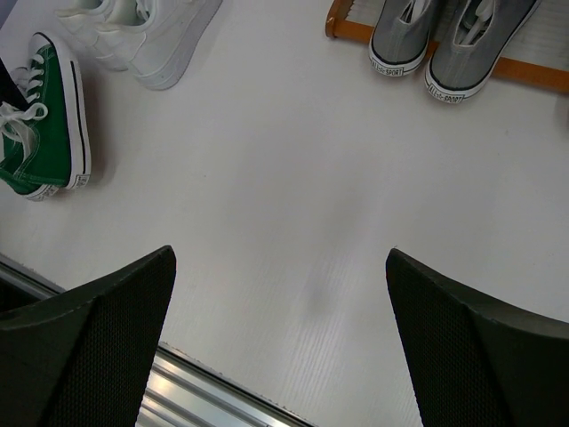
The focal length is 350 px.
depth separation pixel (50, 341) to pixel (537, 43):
34.7 cm
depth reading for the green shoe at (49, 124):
44.9 cm
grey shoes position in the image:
(454, 66)
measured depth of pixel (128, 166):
50.5 cm
